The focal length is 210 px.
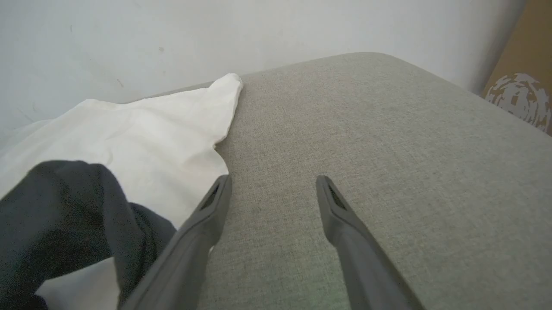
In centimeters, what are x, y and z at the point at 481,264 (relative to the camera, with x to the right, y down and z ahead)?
(11.4, 6.0, 11.0)

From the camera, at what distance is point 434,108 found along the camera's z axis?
22.1cm

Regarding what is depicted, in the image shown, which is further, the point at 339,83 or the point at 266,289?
the point at 339,83

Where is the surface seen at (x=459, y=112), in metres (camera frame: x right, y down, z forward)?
(0.192, -0.044, 0.212)

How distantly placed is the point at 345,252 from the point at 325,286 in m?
0.06

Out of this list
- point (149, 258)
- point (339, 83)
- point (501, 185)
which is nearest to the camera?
point (149, 258)

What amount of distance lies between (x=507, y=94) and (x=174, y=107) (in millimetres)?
860

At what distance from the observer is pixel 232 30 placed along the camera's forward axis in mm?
461

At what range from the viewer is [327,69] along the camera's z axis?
337 millimetres

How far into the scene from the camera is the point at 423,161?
0.17 meters

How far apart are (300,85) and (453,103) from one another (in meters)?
0.18

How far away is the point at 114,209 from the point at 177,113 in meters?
0.18

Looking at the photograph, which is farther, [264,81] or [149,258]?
[264,81]

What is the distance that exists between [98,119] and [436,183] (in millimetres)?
395

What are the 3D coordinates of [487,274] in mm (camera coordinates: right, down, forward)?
(114, 64, 106)

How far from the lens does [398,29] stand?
20.38 inches

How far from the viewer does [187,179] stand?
0.16 meters

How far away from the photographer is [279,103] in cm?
25.3

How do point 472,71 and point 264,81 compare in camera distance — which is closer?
point 264,81

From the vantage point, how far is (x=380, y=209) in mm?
140

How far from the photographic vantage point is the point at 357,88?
0.27 meters

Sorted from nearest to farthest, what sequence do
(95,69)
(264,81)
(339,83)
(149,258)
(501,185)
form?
(149,258) < (501,185) < (339,83) < (264,81) < (95,69)

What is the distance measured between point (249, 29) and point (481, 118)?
0.44 meters
